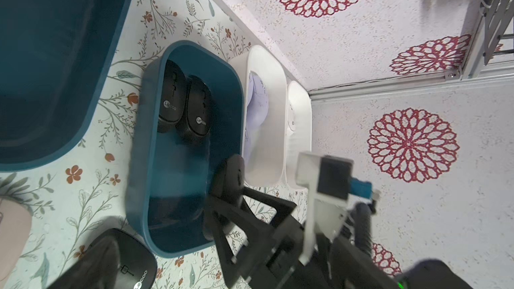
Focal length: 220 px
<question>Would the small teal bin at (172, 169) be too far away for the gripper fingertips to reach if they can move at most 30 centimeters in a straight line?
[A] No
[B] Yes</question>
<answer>A</answer>
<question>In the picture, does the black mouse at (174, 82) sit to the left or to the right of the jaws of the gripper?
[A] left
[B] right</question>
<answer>A</answer>
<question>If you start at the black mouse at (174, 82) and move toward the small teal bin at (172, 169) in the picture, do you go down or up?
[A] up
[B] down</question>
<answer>B</answer>
